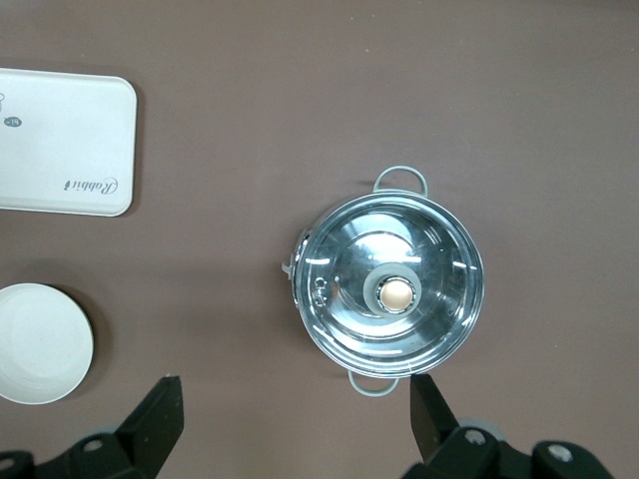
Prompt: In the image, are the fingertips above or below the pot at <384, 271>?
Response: below

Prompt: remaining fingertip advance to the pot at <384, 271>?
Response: 11.6 inches

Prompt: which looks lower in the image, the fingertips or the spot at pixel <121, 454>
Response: the spot at pixel <121, 454>

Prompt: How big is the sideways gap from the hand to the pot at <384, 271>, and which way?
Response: 3.5 inches to the right

